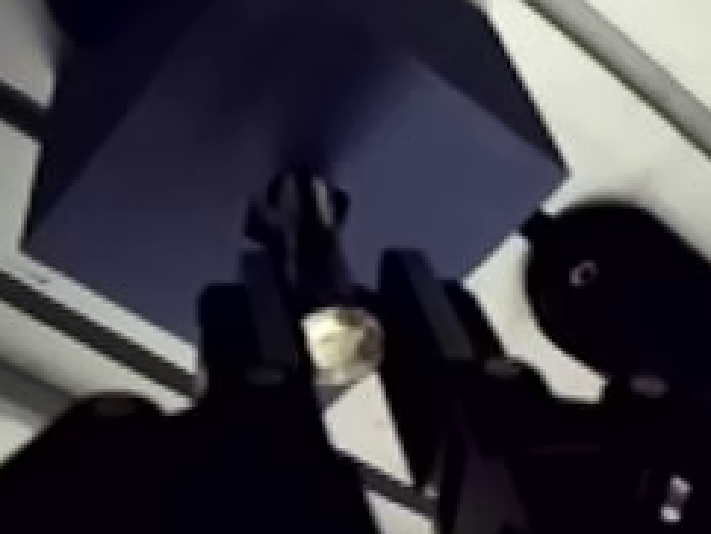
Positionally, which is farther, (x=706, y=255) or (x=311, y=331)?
(x=706, y=255)

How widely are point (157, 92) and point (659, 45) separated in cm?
14.3

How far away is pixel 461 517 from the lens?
142 millimetres

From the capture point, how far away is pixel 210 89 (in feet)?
0.62

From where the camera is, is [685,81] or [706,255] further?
[706,255]

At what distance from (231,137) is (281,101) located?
0.036 feet

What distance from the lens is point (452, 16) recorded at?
0.23 m

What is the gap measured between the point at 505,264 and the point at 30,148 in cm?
13.0

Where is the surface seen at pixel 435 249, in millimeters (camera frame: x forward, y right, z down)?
(216, 15, -3)

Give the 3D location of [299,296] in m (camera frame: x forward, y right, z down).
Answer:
(0.172, -0.009, 0.004)

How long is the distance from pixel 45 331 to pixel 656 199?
173 millimetres

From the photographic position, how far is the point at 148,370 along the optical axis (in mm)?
322

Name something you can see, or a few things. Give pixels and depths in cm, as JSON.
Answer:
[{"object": "block", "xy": [275, 63], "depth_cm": 18.8}]

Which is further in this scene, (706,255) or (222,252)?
(706,255)

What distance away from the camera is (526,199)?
212 millimetres

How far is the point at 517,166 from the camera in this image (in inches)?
8.15

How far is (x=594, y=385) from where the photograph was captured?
0.34 meters

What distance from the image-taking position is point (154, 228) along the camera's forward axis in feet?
0.67
